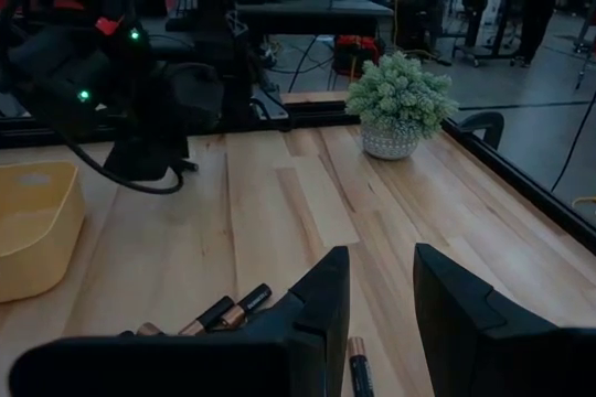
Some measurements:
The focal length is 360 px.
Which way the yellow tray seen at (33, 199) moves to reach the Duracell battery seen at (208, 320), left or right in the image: right.
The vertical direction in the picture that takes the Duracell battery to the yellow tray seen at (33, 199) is up.
